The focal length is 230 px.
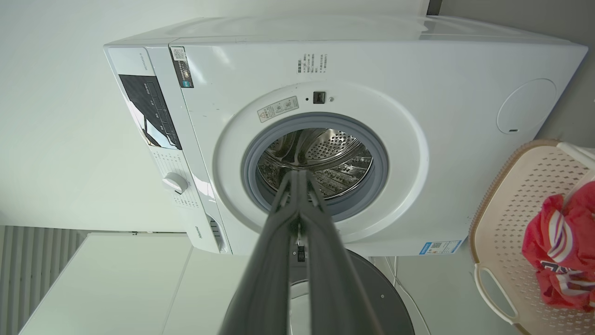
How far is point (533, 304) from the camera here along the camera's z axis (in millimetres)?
387

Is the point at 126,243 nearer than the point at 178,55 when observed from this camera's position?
No

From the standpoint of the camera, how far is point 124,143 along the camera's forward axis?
3.740 ft

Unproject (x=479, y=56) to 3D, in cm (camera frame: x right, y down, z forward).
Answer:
(30.3, -17.8, 36.6)

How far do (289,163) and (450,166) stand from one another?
0.602 meters

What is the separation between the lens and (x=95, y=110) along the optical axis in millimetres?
1030

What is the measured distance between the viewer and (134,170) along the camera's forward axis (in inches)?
48.93

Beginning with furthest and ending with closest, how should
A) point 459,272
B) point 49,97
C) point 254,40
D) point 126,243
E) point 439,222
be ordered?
1. point 126,243
2. point 49,97
3. point 459,272
4. point 439,222
5. point 254,40

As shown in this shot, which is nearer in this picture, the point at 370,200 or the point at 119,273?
the point at 370,200

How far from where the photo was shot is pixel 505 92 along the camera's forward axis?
402 mm

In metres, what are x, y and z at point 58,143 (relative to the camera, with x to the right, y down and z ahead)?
(-1.247, -0.112, 1.150)

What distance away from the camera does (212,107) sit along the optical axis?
0.428 metres

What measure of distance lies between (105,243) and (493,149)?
2.117 metres

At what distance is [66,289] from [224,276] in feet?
3.100

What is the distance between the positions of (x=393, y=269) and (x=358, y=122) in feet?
3.765

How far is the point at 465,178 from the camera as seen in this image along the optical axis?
1.724 ft

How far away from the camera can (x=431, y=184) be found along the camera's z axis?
21.12 inches

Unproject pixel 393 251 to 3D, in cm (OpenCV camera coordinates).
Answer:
(30.5, 27.2, 71.1)

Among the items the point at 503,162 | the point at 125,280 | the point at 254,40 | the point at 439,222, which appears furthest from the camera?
the point at 125,280

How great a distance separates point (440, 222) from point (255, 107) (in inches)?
22.61

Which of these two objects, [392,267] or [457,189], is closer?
[457,189]

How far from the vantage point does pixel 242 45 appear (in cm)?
36.2

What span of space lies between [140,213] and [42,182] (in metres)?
0.589
